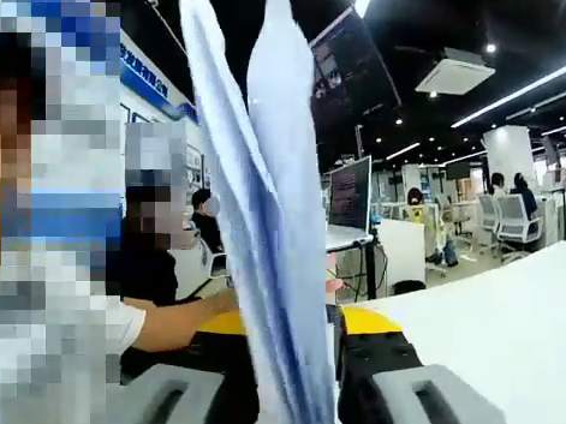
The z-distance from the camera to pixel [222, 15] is 1.896 m.
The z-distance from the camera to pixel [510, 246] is 2.293 m.
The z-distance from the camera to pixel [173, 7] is 1.609 m.
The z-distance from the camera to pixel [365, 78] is 0.648 m.
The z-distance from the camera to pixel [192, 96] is 3.098 m.
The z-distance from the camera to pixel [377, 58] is 0.588 m.
